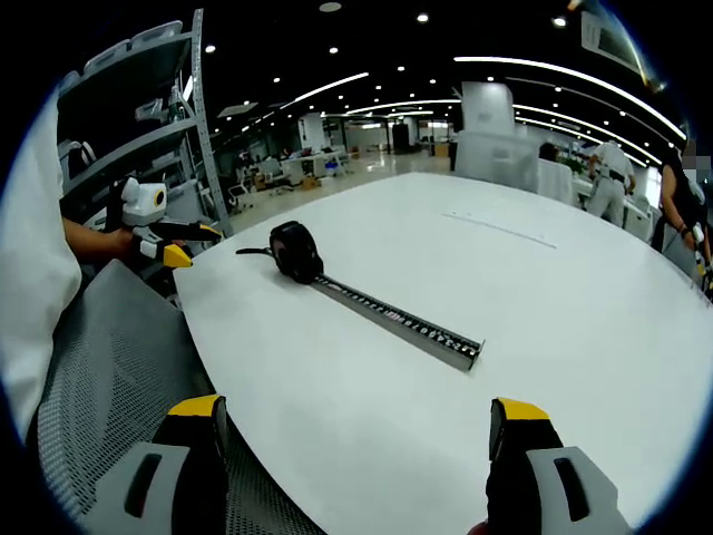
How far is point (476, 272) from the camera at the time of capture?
12.05 inches

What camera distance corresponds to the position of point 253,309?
30.2 centimetres

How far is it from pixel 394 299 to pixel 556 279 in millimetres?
258

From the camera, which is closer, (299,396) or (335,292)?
(299,396)

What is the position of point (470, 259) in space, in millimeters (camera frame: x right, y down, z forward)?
(170, -36, 335)

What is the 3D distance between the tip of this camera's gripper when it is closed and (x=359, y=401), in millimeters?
69

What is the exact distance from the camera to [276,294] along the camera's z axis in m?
0.324

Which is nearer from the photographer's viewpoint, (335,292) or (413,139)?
(335,292)

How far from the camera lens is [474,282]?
0.289 m

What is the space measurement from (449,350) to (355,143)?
6.330 meters

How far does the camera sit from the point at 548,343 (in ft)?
0.623

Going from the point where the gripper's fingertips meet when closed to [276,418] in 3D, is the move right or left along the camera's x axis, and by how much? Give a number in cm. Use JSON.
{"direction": "left", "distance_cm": 7.7}

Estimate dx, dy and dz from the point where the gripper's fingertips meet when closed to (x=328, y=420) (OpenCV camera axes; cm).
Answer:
(-3.0, 5.2, 4.4)

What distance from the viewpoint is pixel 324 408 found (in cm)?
18.0

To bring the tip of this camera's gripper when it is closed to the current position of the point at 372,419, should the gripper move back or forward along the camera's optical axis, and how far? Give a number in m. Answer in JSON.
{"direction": "forward", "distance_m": 0.042}

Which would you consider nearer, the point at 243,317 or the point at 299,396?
the point at 299,396

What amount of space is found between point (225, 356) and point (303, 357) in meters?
0.101

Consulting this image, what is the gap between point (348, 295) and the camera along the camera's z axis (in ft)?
0.982

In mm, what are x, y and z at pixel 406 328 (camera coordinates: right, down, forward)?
(48, 48, 240)

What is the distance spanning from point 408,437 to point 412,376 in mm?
58

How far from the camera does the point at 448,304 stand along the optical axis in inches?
10.37

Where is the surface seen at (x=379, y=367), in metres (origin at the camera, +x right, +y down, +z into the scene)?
(0.018, 0.079, 0.209)

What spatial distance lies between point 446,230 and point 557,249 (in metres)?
0.235

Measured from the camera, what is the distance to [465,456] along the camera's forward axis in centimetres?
12.8

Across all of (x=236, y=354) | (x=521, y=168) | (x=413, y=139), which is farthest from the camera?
(x=413, y=139)

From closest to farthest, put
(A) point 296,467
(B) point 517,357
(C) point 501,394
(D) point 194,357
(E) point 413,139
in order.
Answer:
1. (A) point 296,467
2. (C) point 501,394
3. (B) point 517,357
4. (D) point 194,357
5. (E) point 413,139

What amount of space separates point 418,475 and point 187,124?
1.330 meters
